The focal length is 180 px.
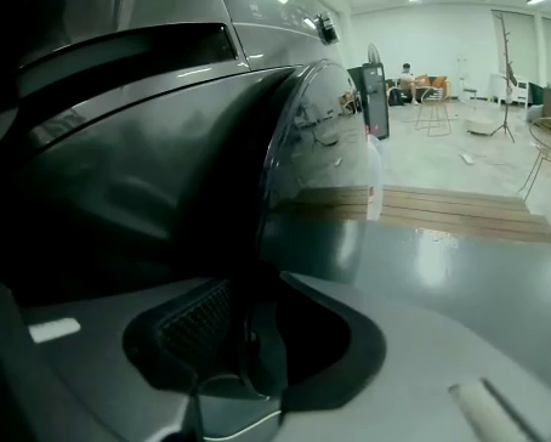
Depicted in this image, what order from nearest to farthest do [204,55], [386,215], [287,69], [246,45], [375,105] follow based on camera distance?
[204,55], [246,45], [287,69], [386,215], [375,105]

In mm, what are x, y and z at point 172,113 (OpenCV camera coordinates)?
(-55, -56, 78)

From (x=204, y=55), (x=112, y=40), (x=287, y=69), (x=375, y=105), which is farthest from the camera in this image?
(x=375, y=105)

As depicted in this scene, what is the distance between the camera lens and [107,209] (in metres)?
0.065

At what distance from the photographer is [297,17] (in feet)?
0.470

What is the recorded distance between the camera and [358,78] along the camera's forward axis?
181.1cm

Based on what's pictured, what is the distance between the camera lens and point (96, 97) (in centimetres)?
4.7

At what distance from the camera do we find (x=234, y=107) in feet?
0.355

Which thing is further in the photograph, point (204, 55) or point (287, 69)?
point (287, 69)

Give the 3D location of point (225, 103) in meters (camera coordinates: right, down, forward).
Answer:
(-0.032, -0.075, 0.100)

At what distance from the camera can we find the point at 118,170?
2.57 inches

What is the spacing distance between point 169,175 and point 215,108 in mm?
51

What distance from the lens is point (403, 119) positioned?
2.654 m

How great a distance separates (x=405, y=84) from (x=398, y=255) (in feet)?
16.294

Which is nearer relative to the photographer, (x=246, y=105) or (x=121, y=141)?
(x=121, y=141)

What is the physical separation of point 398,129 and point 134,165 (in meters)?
3.397

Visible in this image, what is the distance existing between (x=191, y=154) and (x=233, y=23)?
0.364ft

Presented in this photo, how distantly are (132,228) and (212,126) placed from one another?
0.247 feet

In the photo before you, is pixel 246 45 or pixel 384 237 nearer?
pixel 246 45

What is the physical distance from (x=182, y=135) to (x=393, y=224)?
3.606ft

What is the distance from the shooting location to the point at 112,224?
0.068 m

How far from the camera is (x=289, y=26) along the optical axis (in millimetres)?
134

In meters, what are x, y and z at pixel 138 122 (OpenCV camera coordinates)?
(-0.066, -0.046, 0.066)
